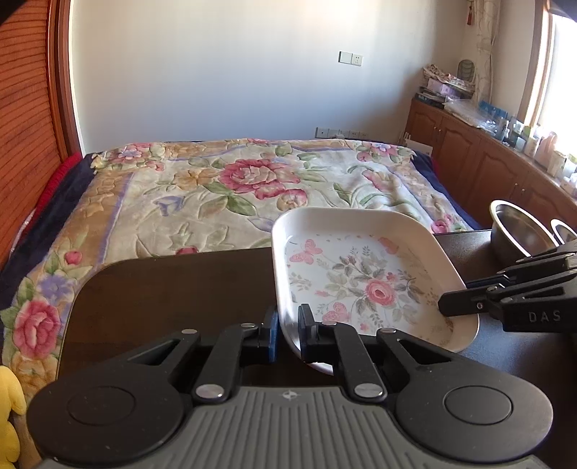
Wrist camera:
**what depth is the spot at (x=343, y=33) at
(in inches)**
Depth: 51.2in.

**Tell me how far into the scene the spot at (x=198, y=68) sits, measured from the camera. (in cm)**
That's 130.1cm.

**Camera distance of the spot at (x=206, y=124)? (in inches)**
The camera is 61.8in from the spot at (x=206, y=124).

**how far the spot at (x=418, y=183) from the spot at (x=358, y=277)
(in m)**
Looks like 0.950m.

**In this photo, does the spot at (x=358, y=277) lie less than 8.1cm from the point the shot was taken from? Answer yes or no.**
No.

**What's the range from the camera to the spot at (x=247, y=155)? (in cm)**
Roughly 95.2cm.

